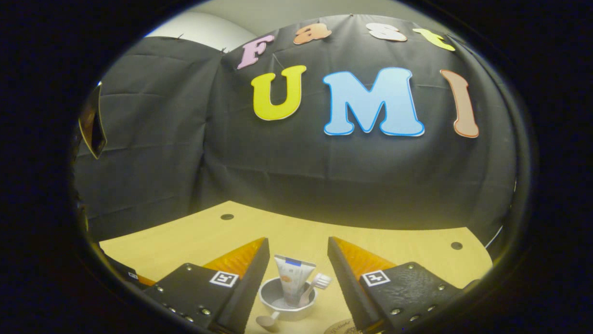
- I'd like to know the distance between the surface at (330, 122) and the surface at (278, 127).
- About 22.6 cm
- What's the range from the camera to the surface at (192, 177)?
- About 76.7 cm
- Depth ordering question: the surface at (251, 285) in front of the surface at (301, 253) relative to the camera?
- Yes
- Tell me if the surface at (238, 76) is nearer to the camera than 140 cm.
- Yes
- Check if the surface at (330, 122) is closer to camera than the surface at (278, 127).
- Yes
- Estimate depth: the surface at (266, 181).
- About 68.0 cm
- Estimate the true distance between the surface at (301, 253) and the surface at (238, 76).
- About 103.2 cm
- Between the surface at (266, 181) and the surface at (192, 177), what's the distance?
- About 48.9 cm
